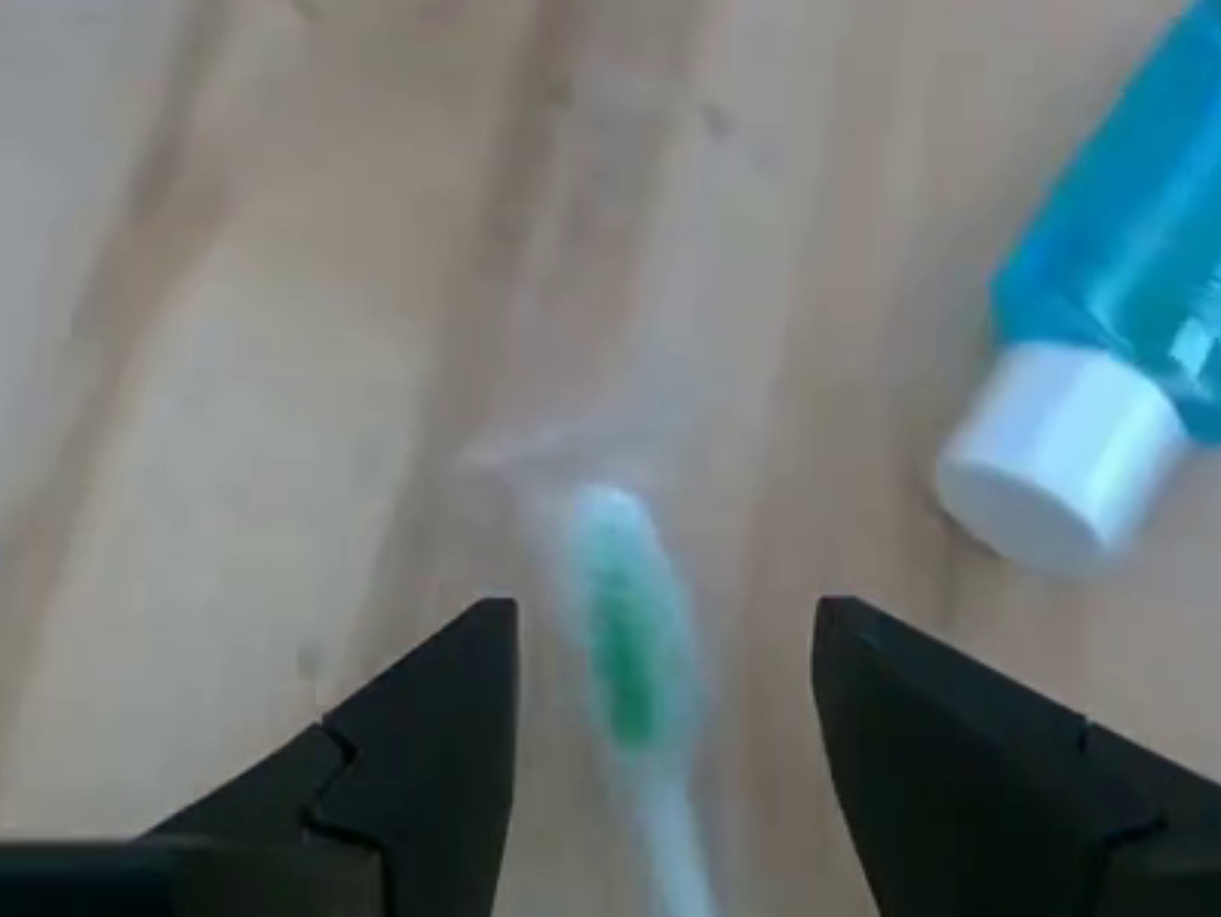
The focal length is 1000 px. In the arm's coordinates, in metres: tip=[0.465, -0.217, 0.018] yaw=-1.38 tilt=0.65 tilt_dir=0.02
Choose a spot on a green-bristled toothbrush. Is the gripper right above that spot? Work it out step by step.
Green-bristled toothbrush: at (633, 700)
Going straight down, the gripper lands at: (636, 644)
Error right in the picture ≈ 0.000 m
Error up in the picture ≈ -0.007 m
Picture right, in the arm's axes = (cos(yaw), sin(yaw)) = (cos(-1.38), sin(-1.38)) = (0.190, -0.982)
Picture up, in the arm's axes = (-sin(yaw), cos(yaw)) = (0.982, 0.190)
Move = error right * picture right + error up * picture up = 0.000 * (0.190, -0.982) + (-0.007) * (0.982, 0.190) = (-0.007, -0.001) m
Target = tip + move = (0.465, -0.217) + (-0.007, -0.001) = (0.458, -0.218) m
Length of the move = sqrt((-0.007)^2 + (-0.001)^2) = 0.007 m
Lined up (within 0.02 m)? 0.007 < 0.02, so yes
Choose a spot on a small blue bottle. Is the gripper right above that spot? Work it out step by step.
Small blue bottle: at (1191, 246)
Going straight down, the gripper lands at: (636, 644)
Error right in the picture ≈ 0.065 m
Error up in the picture ≈ 0.046 m
Picture right, in the arm's axes = (cos(yaw), sin(yaw)) = (cos(-1.38), sin(-1.38)) = (0.190, -0.982)
Picture up, in the arm's axes = (-sin(yaw), cos(yaw)) = (0.982, 0.190)
Move = error right * picture right + error up * picture up = 0.065 * (0.190, -0.982) + 0.046 * (0.982, 0.190) = (0.058, -0.055) m
Target = tip + move = (0.465, -0.217) + (0.058, -0.055) = (0.523, -0.272) m
Length of the move = sqrt(0.058^2 + (-0.055)^2) = 0.080 m
Lined up (within 0.02 m)? 0.080 >= 0.02, so no
